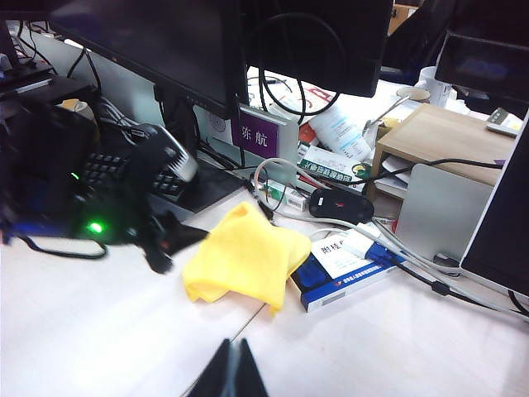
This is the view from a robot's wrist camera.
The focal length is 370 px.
Measured at the fingertips, my distance to the cloth at column 249, row 256 is 42.9 centimetres.
